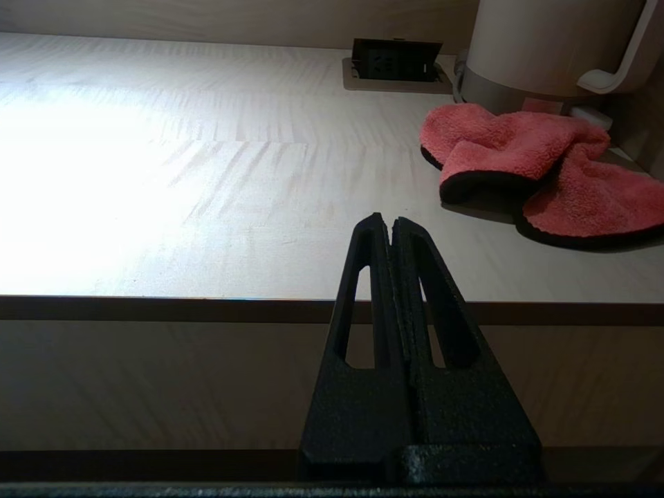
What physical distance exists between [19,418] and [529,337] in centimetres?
35.0

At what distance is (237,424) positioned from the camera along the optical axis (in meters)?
0.33

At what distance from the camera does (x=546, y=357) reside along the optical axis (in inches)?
11.19

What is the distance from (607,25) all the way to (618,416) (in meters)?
0.32

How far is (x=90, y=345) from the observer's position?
27.5cm

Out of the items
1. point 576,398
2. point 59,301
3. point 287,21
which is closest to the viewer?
point 59,301

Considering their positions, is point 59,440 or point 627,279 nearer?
point 627,279

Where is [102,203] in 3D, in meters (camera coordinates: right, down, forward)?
(-0.164, -0.033, 0.329)

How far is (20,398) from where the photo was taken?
30.5 centimetres

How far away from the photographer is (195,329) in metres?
0.27

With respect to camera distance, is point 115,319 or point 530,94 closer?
point 115,319

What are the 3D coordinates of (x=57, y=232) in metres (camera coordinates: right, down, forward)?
(-0.179, -0.011, 0.299)

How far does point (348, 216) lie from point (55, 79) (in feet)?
1.37

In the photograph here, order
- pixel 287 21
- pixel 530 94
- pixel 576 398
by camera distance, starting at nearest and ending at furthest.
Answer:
pixel 576 398
pixel 530 94
pixel 287 21

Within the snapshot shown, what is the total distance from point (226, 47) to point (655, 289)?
0.60 m

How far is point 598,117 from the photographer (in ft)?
1.27

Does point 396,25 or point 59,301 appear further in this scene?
point 396,25

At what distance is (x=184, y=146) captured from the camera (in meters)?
0.40

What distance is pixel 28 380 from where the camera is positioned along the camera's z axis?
0.966ft

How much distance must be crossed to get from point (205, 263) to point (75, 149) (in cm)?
20.4

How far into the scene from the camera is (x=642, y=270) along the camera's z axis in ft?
0.93

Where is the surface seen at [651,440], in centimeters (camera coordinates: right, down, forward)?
(27.1, 16.3, 35.6)

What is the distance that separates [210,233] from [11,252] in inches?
4.63
